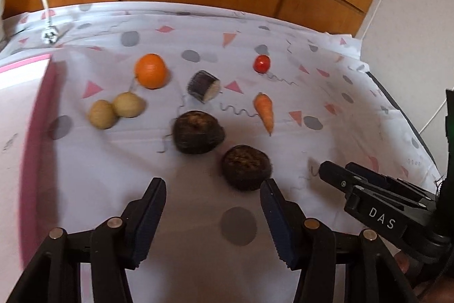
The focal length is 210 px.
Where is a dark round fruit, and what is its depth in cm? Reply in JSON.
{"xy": [245, 166], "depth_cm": 16.9}
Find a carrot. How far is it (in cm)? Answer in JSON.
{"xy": [262, 102], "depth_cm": 25.0}
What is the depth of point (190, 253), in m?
0.128
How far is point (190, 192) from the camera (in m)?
0.163
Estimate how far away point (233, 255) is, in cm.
13.2
